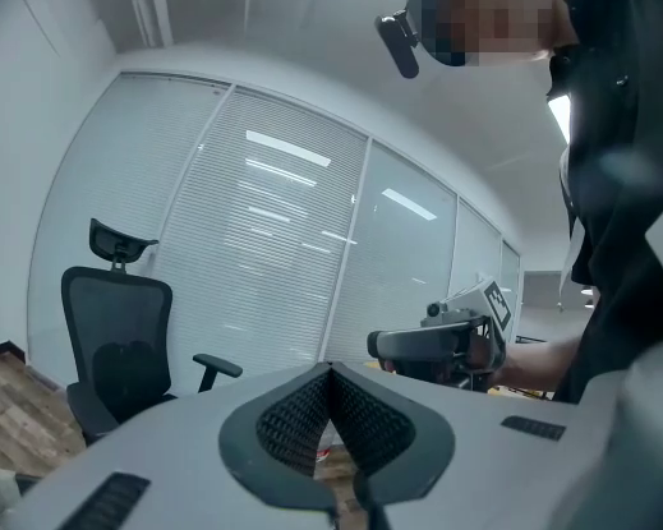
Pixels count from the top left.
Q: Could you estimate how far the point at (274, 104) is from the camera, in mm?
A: 1132
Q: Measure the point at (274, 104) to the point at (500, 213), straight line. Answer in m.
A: 2.883
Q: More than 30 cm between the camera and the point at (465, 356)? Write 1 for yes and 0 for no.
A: 0
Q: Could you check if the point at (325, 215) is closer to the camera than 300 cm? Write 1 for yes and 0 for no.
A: 1
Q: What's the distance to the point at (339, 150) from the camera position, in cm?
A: 128.7
